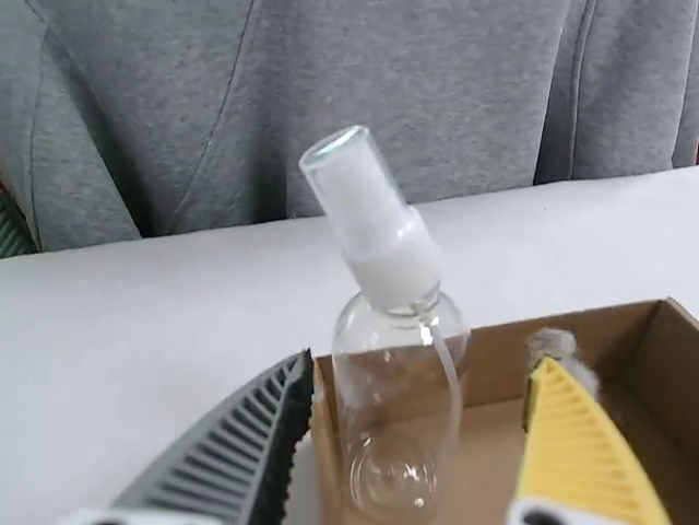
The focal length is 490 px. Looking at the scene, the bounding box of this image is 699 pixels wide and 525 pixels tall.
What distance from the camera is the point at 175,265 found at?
1.244 feet

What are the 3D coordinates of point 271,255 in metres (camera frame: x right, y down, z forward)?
(-0.061, -0.008, 0.378)

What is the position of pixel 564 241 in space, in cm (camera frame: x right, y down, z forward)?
(15.6, -1.8, 36.1)

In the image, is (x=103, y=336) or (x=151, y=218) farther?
(x=151, y=218)

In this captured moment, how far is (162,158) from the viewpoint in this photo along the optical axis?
395 mm

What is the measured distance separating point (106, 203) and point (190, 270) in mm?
96

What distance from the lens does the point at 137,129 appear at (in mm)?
385

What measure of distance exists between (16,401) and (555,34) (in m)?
0.431

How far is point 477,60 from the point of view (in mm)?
370

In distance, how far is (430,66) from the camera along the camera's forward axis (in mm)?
369

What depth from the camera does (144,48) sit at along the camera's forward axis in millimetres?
350

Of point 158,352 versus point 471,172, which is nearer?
point 158,352

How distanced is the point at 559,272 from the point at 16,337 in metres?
0.368

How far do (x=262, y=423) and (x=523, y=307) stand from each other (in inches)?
9.72

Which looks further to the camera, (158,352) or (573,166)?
(573,166)

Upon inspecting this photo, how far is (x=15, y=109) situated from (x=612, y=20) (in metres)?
0.445

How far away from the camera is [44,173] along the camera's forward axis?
37.1cm

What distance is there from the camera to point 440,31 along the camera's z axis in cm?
35.3

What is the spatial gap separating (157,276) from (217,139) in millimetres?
116

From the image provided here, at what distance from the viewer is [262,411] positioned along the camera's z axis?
0.332ft

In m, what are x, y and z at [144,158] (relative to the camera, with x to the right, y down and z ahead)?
(-0.166, -0.087, 0.398)
